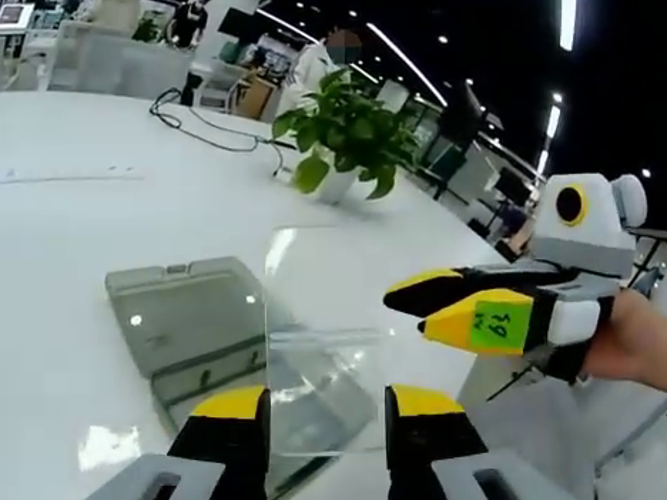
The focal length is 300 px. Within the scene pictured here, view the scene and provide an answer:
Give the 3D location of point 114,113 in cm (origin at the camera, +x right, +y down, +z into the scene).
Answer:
(-58.4, -37.4, 58.6)

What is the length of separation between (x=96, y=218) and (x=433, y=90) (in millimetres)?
5716

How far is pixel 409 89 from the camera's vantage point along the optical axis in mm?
4882

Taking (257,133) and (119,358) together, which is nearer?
(119,358)

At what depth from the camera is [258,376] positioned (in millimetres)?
258

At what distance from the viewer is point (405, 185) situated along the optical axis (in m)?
1.640

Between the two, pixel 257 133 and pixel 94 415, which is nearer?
pixel 94 415

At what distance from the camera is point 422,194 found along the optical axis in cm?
170.8

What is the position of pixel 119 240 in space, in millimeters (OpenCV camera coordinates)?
(-257, -13, 294)

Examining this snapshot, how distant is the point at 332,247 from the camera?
555mm

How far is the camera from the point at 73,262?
22.9 cm

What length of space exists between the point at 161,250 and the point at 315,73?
1.363 meters

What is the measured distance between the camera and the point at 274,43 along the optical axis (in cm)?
426.9

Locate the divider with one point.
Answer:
[318,344]

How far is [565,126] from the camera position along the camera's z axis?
323.1 cm

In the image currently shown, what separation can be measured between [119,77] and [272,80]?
4.215 meters

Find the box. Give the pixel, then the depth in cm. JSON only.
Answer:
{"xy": [183, 324], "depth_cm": 23.3}

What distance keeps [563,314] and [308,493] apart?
8.69 inches

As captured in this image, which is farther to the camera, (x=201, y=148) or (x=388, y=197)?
(x=388, y=197)
